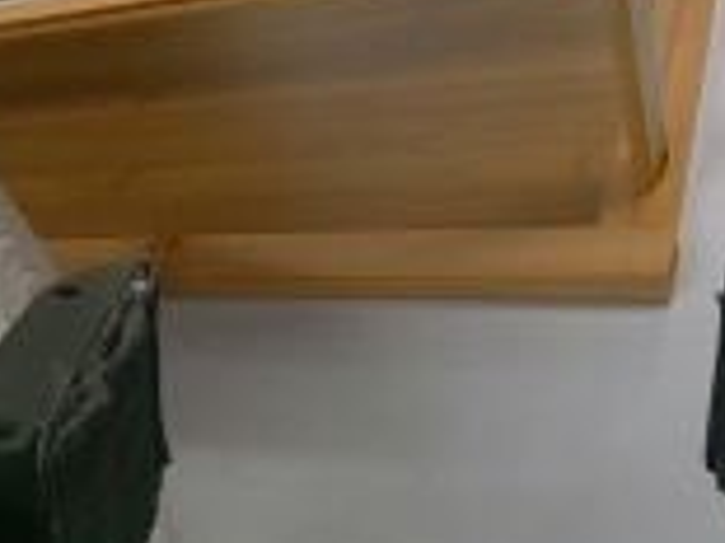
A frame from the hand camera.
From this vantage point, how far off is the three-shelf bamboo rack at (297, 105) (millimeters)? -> 397 millimeters.
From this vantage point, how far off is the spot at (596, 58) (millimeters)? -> 356 millimeters.
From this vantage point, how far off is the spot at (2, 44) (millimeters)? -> 542 millimeters.
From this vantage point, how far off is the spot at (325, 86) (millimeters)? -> 401 millimeters.
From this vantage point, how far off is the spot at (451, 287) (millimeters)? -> 291 millimeters.
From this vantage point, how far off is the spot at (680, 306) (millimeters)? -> 263 millimeters.
